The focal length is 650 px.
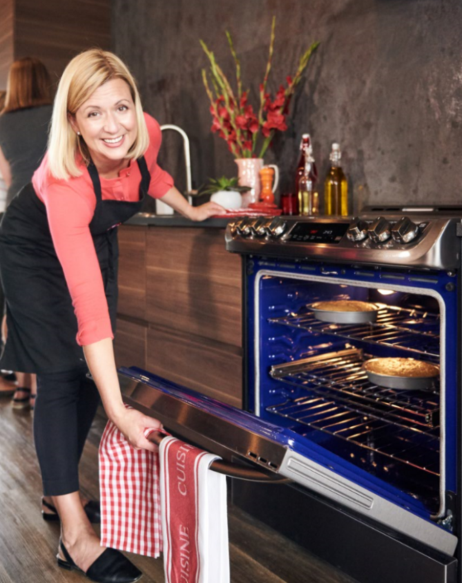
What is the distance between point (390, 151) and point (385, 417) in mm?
974

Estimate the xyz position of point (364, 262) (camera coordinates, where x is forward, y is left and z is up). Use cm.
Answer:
(165, -34, 7)

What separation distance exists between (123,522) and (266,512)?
1.98ft

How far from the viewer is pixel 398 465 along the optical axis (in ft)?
6.41

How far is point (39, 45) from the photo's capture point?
390 centimetres

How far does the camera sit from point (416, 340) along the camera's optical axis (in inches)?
80.8

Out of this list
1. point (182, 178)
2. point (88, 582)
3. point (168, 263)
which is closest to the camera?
point (88, 582)

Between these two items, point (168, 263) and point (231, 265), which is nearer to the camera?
point (231, 265)

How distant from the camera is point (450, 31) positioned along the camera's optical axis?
2.13 m

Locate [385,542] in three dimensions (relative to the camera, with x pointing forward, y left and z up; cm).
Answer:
(163, -39, -63)

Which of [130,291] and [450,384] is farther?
[130,291]

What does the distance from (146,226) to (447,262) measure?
163cm

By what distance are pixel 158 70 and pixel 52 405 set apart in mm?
2405

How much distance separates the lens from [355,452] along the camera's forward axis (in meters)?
2.03

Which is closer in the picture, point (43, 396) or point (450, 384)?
point (450, 384)

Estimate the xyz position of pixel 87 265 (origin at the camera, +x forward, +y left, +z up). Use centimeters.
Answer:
(156, 35, 6)

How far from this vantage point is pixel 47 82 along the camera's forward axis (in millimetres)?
3072

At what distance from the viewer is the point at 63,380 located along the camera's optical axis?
75.1 inches

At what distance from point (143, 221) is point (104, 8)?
1.95 m

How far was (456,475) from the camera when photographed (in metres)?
1.53

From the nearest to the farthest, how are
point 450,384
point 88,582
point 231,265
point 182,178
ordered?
point 450,384 → point 88,582 → point 231,265 → point 182,178

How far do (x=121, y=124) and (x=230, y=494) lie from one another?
1.36 metres

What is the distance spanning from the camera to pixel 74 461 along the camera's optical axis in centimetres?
189
